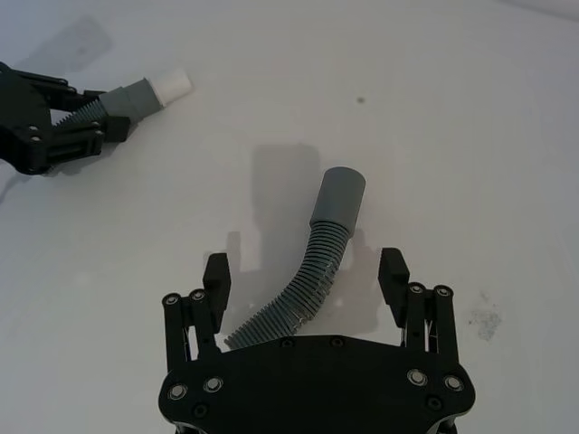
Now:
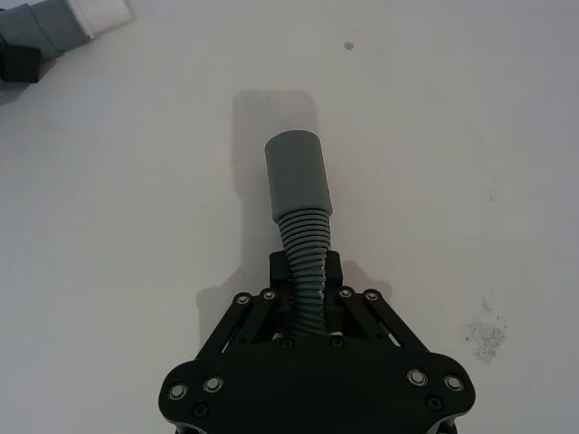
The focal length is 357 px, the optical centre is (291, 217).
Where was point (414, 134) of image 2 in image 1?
[415, 165]
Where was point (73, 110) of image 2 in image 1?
[152, 160]
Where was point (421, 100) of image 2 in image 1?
[418, 139]
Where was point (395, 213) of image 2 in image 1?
[405, 226]
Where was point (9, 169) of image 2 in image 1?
[105, 206]
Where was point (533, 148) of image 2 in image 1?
[511, 171]
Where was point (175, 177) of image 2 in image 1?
[231, 207]
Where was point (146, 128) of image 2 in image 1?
[207, 171]
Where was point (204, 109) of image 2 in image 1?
[250, 155]
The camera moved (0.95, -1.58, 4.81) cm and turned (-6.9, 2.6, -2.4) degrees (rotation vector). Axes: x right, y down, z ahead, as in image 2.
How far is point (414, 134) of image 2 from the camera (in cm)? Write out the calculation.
In image 1: (415, 165)
Lens distortion: small
Without the rotation = (415, 165) rotated by (6.9, -2.6, 2.4) degrees = (403, 126)
Disparity in x = 403 − 414 = -11 px
Pixels from centre = 403 − 291 = 112 px
Depth = (focal length × move right − pixels from centre × move ahead) ÷ disparity = (357 × 0.95 − 112 × 4.81) ÷ (-11) = (339.15 − 538.72) ÷ (-11) = -199.57 ÷ (-11) = 18.1 cm
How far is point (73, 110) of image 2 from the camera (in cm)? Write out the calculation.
In image 1: (152, 160)
Lens distortion: small
Without the rotation = (152, 160) rotated by (6.9, -2.6, 2.4) degrees = (132, 107)
Disparity in x = 132 − 73 = 59 px
Pixels from centre = 132 − 291 = -159 px
Depth = (focal length × move right − pixels from centre × move ahead) ÷ disparity = (357 × 0.95 − (-159) × 4.81) ÷ 59 = (339.15 − (-764.79)) ÷ 59 = 1103.94 ÷ 59 = 18.7 cm
